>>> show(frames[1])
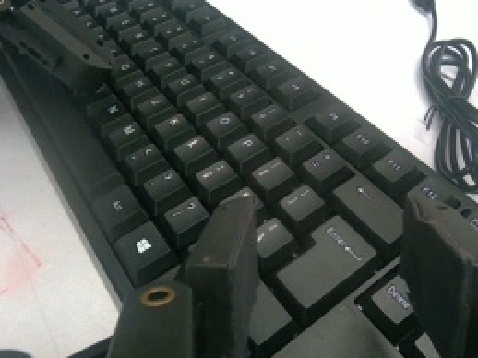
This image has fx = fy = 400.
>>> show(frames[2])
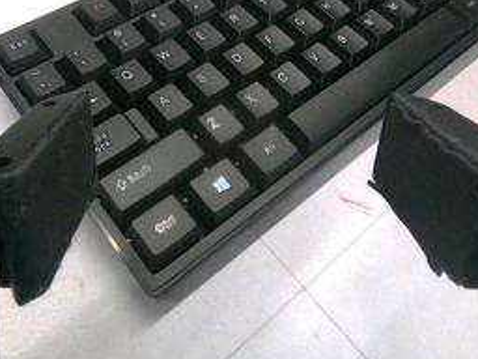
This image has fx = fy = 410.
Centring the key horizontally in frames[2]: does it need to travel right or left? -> right
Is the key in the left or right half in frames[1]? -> right
